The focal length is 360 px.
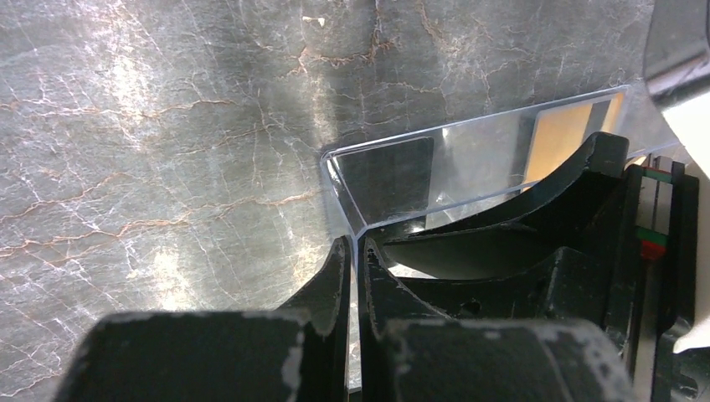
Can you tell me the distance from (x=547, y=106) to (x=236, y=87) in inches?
6.61

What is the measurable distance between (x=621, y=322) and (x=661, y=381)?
1.4cm

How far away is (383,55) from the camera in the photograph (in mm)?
160

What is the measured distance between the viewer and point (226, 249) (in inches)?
7.55

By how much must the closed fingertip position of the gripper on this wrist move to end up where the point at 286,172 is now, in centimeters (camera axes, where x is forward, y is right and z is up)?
(2.8, -3.4, 3.3)

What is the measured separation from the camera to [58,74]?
127 millimetres

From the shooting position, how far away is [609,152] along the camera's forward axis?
111 mm

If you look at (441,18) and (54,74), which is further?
(441,18)

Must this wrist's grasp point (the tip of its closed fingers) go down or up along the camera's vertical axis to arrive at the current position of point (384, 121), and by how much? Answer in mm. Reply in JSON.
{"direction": "up", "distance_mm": 58}

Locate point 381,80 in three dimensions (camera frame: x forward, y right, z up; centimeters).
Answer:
(16.6, 0.9, 5.6)

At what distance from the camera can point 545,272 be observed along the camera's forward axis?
0.10 meters

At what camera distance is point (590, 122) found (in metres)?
0.22

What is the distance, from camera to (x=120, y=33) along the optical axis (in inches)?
4.94

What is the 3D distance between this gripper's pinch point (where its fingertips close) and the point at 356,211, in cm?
5.6

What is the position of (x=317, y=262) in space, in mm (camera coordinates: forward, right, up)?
(218, -26, -36)

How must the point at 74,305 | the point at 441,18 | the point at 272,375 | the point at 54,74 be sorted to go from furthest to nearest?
the point at 74,305
the point at 441,18
the point at 54,74
the point at 272,375

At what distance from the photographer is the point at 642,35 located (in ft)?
0.65

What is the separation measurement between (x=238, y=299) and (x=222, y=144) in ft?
0.33

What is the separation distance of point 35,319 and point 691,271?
26.2 cm

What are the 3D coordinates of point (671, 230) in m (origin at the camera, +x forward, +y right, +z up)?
(0.097, 0.084, -0.008)

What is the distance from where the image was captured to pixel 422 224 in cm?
22.5

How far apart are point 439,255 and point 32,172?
17.5 centimetres

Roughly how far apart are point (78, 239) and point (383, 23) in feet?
0.54

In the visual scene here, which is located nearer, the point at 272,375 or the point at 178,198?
the point at 272,375

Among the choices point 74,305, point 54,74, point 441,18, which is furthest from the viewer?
point 74,305

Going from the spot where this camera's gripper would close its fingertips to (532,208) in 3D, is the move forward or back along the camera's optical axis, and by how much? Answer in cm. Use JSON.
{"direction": "back", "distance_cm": 1.8}

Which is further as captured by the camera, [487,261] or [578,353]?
[487,261]
